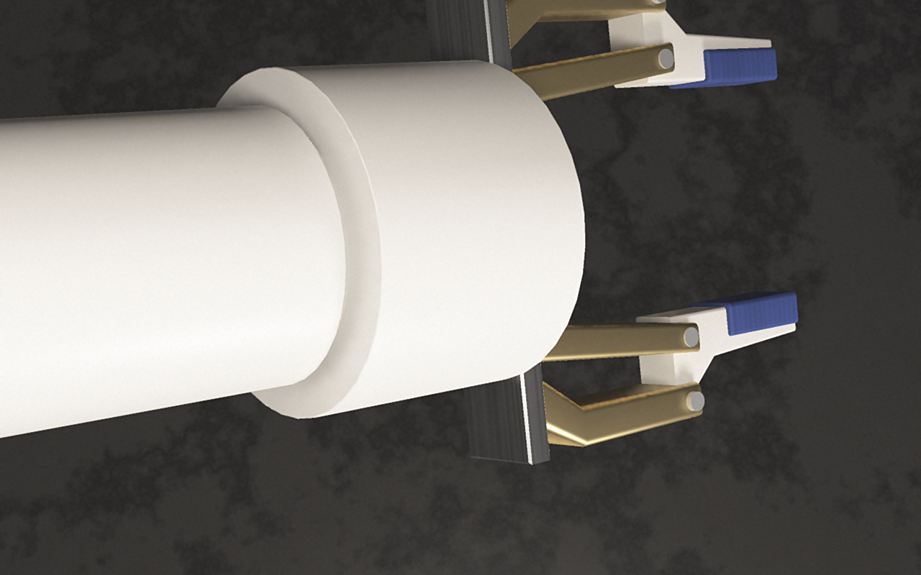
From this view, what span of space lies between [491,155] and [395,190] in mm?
25

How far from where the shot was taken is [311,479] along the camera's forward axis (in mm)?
1385

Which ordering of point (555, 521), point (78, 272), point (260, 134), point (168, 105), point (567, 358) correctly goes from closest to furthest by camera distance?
1. point (78, 272)
2. point (260, 134)
3. point (567, 358)
4. point (555, 521)
5. point (168, 105)

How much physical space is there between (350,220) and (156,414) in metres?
1.15

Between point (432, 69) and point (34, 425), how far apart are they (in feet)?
0.35

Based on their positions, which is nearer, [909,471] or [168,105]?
[909,471]

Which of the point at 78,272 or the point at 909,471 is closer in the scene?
the point at 78,272

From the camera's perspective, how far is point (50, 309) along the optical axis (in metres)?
0.25

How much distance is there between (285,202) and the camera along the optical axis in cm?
27.4

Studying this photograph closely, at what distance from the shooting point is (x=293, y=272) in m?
0.27

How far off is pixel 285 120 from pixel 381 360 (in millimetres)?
48

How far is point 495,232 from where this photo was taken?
293 mm

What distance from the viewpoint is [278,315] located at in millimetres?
275

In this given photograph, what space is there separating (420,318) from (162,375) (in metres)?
0.05

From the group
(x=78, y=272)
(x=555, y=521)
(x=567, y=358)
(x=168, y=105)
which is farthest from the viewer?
(x=168, y=105)

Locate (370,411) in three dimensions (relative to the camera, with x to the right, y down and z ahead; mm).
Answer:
(-81, 111, 1399)

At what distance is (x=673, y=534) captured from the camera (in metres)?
1.37

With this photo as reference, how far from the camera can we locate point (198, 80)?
1479 millimetres

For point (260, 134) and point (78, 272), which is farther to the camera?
point (260, 134)

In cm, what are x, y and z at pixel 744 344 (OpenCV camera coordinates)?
(6.8, 1.4, 37.8)

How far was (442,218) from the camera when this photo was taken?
0.937 feet

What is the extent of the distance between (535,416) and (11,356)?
0.12 meters

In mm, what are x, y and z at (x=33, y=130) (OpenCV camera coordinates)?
(-71, -26, 260)
